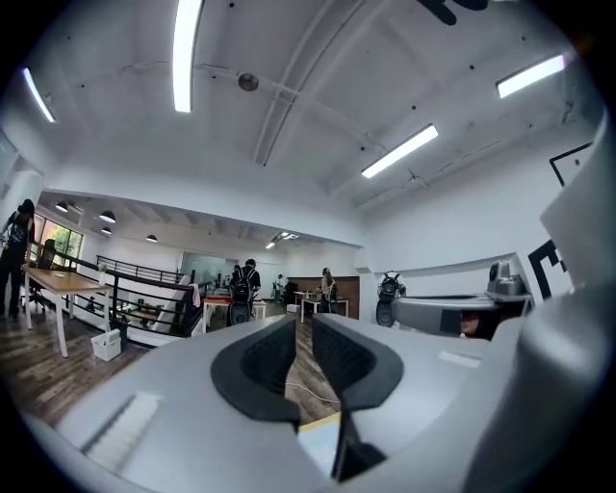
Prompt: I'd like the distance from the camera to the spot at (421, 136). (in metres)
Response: 1.33 metres

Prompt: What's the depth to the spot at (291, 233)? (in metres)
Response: 2.88 metres

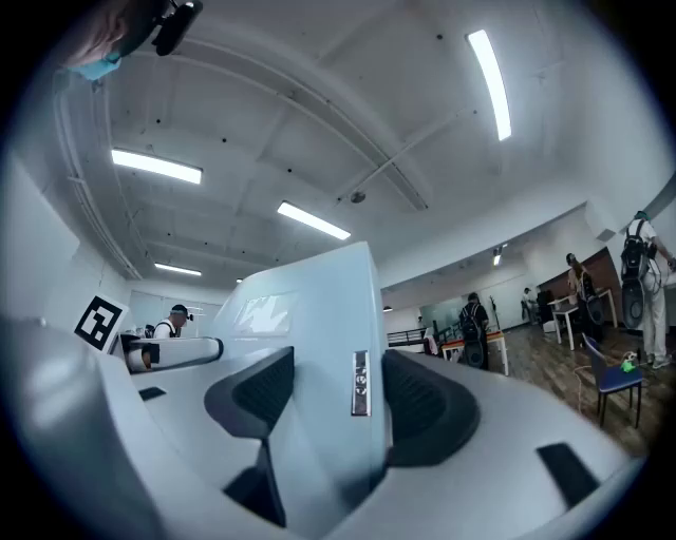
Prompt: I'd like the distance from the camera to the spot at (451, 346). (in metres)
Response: 2.59 metres

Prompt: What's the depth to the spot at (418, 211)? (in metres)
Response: 3.09 metres

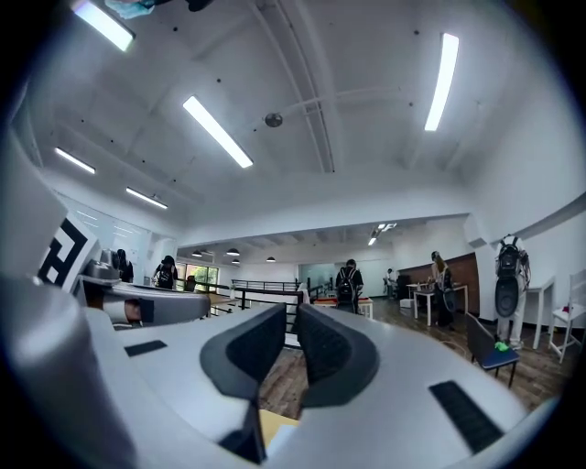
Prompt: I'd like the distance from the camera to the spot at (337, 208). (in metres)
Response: 2.60 metres

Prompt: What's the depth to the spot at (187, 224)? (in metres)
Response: 4.42 metres

